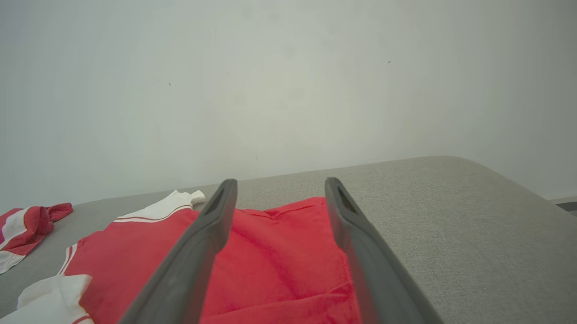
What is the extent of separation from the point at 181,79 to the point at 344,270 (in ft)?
1.995

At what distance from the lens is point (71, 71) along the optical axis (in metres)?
0.590

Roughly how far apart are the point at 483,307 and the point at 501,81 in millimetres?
616

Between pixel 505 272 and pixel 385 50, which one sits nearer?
pixel 505 272

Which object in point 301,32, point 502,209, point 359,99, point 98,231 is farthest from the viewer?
point 359,99

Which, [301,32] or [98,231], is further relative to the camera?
[301,32]

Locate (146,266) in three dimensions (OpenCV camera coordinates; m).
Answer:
(-0.186, 0.116, 0.282)

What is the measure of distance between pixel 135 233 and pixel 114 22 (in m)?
0.559

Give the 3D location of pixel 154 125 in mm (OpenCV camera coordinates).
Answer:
(-389, -152, 634)

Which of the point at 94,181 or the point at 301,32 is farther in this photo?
the point at 94,181

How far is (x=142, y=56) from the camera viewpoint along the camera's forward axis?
56.4 cm

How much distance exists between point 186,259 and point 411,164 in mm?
479

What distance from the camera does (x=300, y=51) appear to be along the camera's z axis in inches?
21.15

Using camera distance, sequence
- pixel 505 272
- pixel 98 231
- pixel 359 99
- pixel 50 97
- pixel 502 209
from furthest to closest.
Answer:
pixel 50 97 > pixel 359 99 > pixel 98 231 > pixel 502 209 > pixel 505 272

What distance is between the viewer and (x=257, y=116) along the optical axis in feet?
1.980

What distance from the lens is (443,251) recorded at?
23.9 cm

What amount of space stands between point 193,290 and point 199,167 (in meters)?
0.664

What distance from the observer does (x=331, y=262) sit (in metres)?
0.244

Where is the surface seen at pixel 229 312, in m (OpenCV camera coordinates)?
(-0.056, 0.128, 0.206)

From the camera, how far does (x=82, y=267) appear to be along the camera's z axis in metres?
0.297

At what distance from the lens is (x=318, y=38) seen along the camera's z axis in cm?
52.4

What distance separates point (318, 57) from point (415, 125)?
12.32 inches

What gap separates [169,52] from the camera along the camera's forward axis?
0.557 metres
